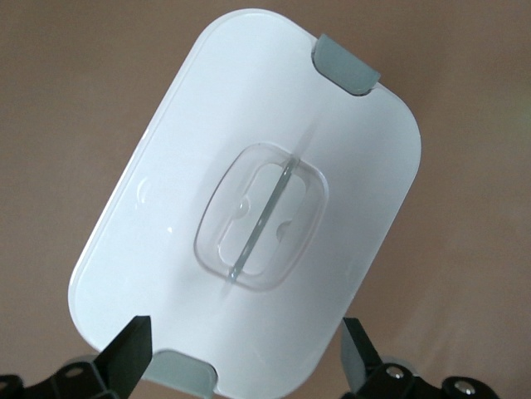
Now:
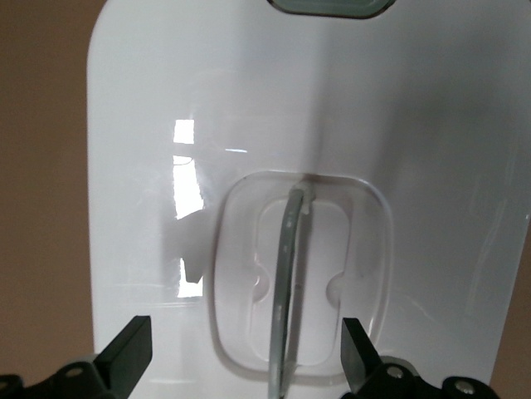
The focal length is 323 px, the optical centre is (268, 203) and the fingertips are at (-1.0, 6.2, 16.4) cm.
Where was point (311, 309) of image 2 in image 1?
[264, 236]
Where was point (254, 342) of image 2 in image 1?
[221, 246]
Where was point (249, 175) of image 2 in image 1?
[263, 143]
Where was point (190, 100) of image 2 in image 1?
[251, 86]
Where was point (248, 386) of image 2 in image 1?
[204, 274]
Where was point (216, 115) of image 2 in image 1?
[261, 103]
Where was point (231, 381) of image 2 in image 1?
[193, 267]
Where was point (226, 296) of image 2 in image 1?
[217, 207]
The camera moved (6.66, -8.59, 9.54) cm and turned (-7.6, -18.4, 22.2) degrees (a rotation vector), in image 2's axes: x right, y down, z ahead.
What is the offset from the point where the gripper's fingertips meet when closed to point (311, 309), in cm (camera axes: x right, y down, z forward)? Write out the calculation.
Match in image 1: (264, 236)
Lens distortion: small
Without the rotation = (264, 236) rotated by (7.6, 18.4, -22.2) degrees = (373, 173)
Disparity in y = 173 - 309 = -136 px
Pixels from centre = 173 - 203 = -30 px
Depth = (focal length × move down - pixels from centre × move ahead) / disparity = (323 × (-8.59) - (-30) × 9.54) / (-136) = (-2774.57 - (-286.2)) / (-136) = -2488.37 / (-136) = 18.3 cm
Right of the camera = (x - centre x) × depth / focal length = (311 - 268) × 18.3 / 323 = 2.4 cm
Down from the camera = (y - centre y) × depth / focal length = (309 - 203) × 18.3 / 323 = 6.0 cm
From the fingertips = (right, down, depth) - fingertips = (2.4, 6.0, 18.3) - (-1.0, 6.2, 16.4) = (3.4, -0.2, 1.9) cm
Is that point where the fingertips would close? no
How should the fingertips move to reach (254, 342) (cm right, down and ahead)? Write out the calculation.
Match in image 1: (221, 246)
Lens distortion: small
Without the rotation = (221, 246) rotated by (7.6, 18.4, -22.2) degrees = (335, 198)
Disparity in y = 198 - 342 = -144 px
Pixels from centre = 198 - 203 = -5 px
Depth = (focal length × move down - pixels from centre × move ahead) / disparity = (323 × (-8.59) - (-5) × 9.54) / (-144) = (-2774.57 - (-47.7)) / (-144) = -2726.87 / (-144) = 18.9 cm
Right of the camera = (x - centre x) × depth / focal length = (254 - 268) × 18.9 / 323 = -0.8 cm
Down from the camera = (y - centre y) × depth / focal length = (342 - 203) × 18.9 / 323 = 8.1 cm
From the fingertips = (right, down, depth) - fingertips = (-0.8, 8.1, 18.9) - (-1.0, 6.2, 16.4) = (0.2, 1.9, 2.5) cm
Is that point where the fingertips would close? no
